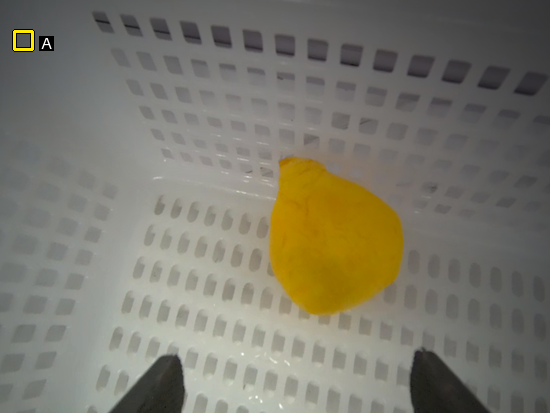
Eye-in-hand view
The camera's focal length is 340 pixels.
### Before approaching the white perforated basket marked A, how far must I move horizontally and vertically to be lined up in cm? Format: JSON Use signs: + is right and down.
{"right_cm": -9.0, "down_cm": -7.4}

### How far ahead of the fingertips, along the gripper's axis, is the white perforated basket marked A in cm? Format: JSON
{"value_cm": 6.3}

